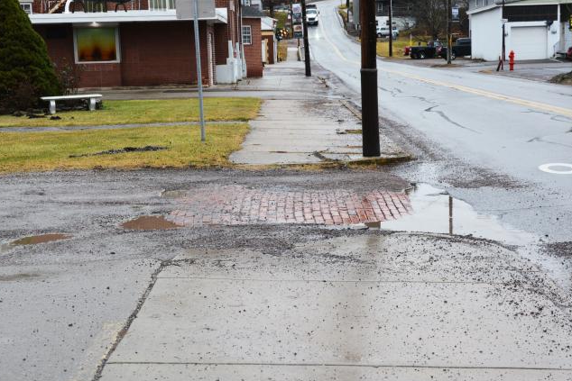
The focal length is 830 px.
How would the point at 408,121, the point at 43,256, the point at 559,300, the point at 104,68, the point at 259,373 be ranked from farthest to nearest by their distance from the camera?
the point at 104,68, the point at 408,121, the point at 43,256, the point at 559,300, the point at 259,373

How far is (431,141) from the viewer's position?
15.3m

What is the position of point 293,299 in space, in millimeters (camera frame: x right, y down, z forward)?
(55, 774, 5880)

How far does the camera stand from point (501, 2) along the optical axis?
228 feet

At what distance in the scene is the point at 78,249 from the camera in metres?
7.47

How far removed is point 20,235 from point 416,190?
4797mm

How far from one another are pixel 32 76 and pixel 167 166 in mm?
12442

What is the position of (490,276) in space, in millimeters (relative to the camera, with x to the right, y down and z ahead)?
(1606, 674, 6465)

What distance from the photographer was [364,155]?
1261cm

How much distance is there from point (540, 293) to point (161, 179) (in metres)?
6.31

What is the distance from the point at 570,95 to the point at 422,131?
1013 cm

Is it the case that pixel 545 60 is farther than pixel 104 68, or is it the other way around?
pixel 545 60

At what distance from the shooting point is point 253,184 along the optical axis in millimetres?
10777

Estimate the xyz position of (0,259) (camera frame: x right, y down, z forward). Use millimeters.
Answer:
(-2421, 590, 7144)

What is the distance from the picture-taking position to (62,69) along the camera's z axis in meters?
26.1

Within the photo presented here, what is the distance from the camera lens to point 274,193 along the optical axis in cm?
1013

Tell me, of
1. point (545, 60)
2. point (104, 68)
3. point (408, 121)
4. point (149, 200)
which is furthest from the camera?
point (545, 60)

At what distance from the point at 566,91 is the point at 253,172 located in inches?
744

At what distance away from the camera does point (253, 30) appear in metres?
51.9

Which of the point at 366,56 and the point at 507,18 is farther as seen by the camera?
the point at 507,18

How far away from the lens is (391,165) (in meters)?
12.4

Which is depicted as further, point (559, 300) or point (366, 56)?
point (366, 56)

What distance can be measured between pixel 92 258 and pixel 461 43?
69.8 meters
